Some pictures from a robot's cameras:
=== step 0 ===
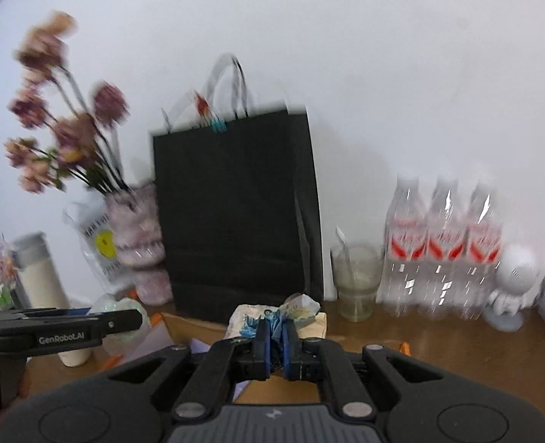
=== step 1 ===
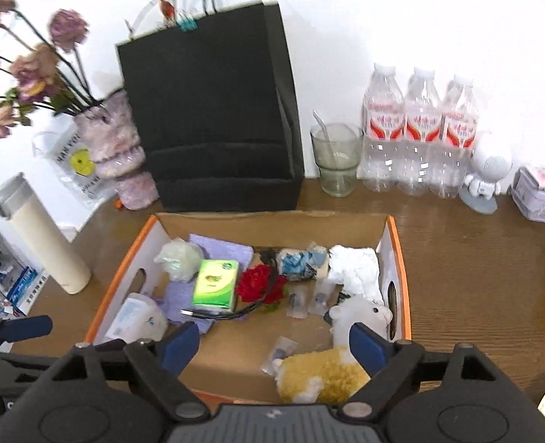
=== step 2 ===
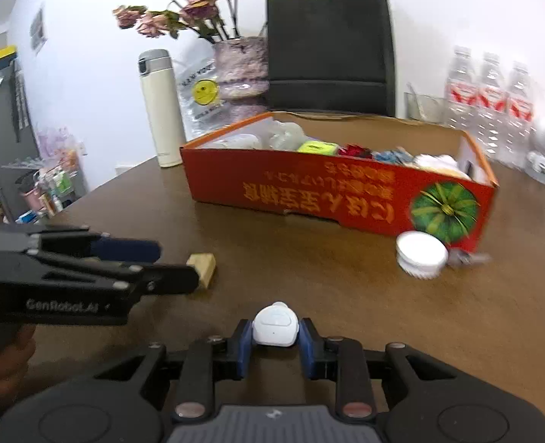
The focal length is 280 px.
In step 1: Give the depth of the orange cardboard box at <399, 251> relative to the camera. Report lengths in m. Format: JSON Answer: {"estimate_m": 0.279}
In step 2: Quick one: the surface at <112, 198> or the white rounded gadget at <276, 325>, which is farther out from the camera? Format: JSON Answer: {"estimate": "surface at <112, 198>"}
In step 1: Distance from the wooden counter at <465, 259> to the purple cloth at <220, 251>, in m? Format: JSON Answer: {"estimate_m": 0.358}
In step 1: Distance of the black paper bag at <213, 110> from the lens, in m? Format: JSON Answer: {"estimate_m": 0.380}
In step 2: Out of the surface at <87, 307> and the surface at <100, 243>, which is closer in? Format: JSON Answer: {"estimate": "surface at <87, 307>"}
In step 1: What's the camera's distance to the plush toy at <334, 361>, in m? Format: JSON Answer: {"estimate_m": 0.218}
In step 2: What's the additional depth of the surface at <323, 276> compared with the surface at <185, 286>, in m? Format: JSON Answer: {"estimate_m": 0.056}
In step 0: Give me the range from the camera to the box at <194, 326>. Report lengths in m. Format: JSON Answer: {"estimate_m": 0.355}
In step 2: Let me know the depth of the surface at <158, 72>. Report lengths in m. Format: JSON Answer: {"estimate_m": 0.425}
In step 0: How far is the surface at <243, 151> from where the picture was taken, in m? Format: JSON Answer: {"estimate_m": 0.373}
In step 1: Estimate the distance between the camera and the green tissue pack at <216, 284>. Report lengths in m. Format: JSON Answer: {"estimate_m": 0.333}
